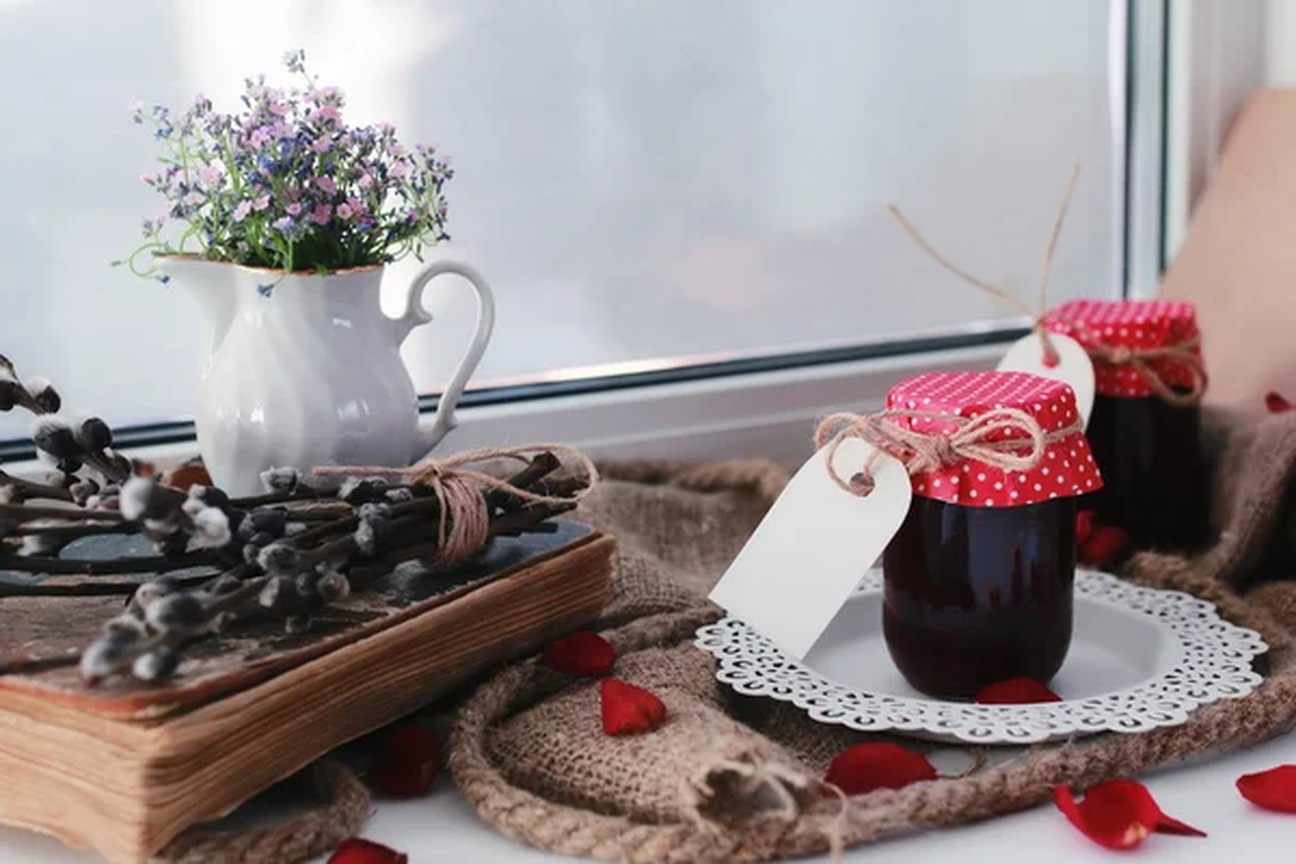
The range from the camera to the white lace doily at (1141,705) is 751 mm.
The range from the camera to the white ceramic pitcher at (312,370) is 820 mm.
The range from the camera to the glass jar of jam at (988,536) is 770 mm.
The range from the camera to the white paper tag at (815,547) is 794 mm.
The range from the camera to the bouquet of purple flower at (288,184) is 802 mm.
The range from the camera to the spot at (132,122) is 931 mm.
